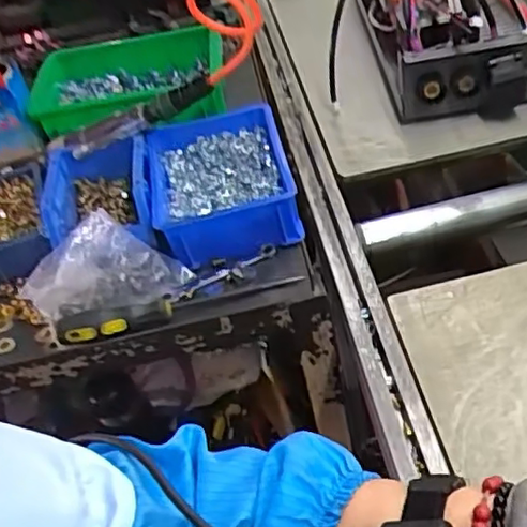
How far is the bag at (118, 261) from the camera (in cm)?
67.0
